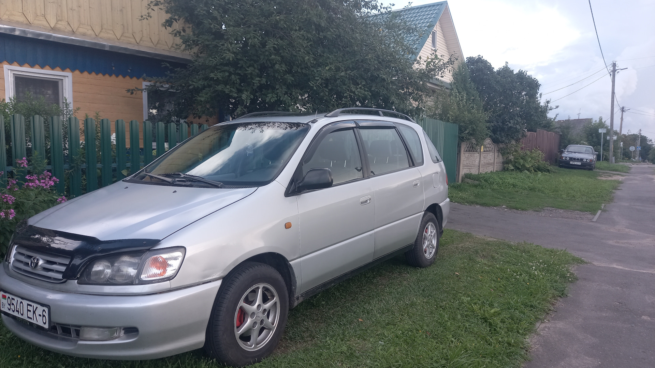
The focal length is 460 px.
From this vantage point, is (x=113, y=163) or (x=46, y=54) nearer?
(x=113, y=163)

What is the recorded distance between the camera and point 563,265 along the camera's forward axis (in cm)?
589

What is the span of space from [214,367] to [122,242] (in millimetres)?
1007

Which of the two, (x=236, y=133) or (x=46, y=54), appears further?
(x=46, y=54)

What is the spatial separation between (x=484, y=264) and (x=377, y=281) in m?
1.64

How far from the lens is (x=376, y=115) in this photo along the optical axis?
5.33m

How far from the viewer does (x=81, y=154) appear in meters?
5.79

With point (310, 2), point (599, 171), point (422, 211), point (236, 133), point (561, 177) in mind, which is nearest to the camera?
point (236, 133)

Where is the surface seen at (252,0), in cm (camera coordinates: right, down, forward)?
(-110, -271, 685)

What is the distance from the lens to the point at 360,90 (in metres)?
7.34

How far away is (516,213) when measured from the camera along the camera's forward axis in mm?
10305

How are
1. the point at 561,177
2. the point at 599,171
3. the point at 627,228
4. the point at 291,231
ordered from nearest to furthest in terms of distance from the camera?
the point at 291,231
the point at 627,228
the point at 561,177
the point at 599,171

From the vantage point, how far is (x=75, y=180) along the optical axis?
584cm

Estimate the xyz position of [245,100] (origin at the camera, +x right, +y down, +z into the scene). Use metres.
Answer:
(-1.18, -1.20, 6.64)

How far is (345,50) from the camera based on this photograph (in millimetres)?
7656

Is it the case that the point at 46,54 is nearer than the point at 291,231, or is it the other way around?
the point at 291,231

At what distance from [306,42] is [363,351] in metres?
4.81

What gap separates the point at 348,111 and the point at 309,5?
8.24 feet

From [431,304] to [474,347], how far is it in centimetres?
88

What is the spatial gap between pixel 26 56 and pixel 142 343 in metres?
7.04

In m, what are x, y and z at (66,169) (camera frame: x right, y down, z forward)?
(-3.24, -0.18, 5.76)

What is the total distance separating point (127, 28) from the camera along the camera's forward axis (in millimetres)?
8820

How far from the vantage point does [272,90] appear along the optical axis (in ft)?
23.0
